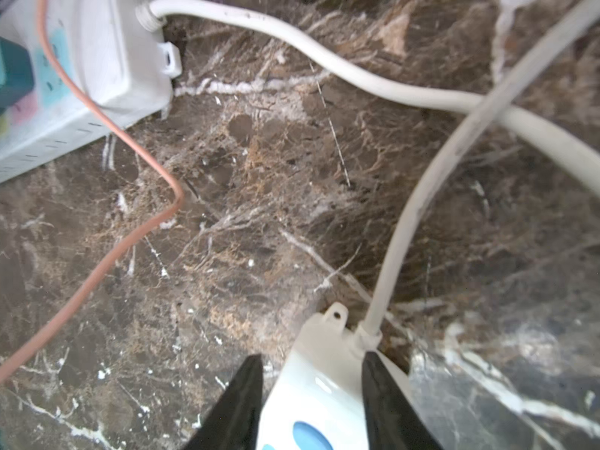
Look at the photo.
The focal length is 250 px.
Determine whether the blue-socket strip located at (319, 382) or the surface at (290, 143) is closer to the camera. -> blue-socket strip located at (319, 382)
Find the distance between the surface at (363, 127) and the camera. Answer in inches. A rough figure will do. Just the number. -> 4
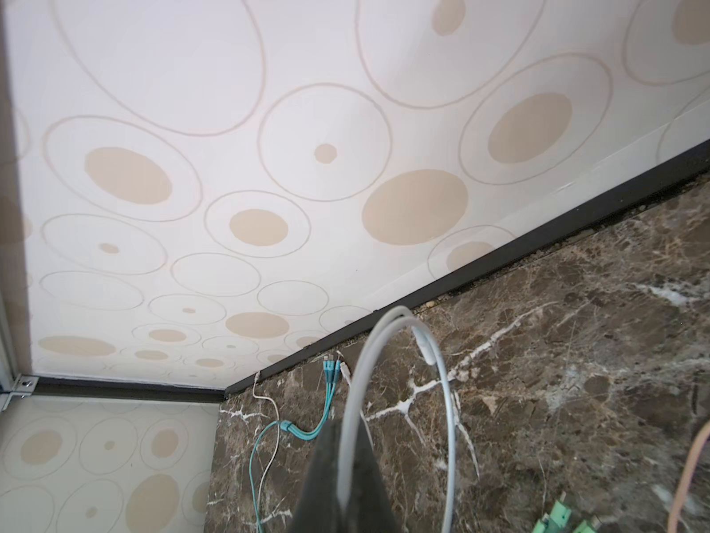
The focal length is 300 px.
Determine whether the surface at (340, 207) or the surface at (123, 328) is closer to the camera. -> surface at (340, 207)
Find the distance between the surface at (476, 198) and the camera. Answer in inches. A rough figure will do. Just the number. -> 11
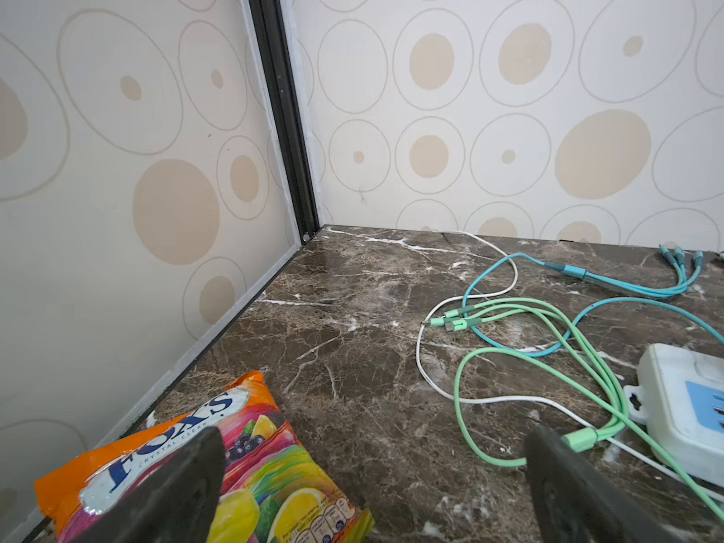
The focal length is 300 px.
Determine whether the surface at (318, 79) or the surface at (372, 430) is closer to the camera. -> surface at (372, 430)
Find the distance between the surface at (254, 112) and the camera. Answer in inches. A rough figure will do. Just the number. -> 17
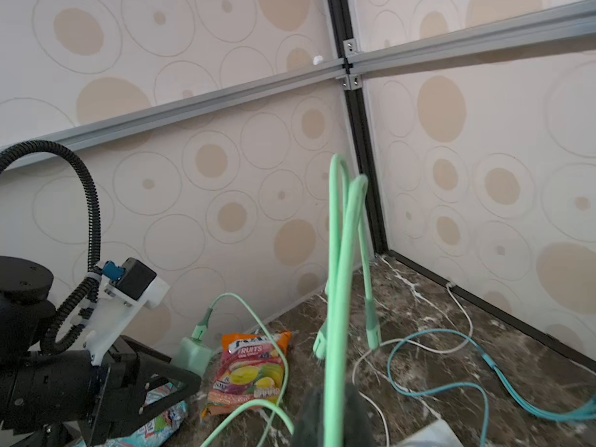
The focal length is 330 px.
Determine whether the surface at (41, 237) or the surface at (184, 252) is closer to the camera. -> surface at (41, 237)
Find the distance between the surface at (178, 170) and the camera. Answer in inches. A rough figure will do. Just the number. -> 24
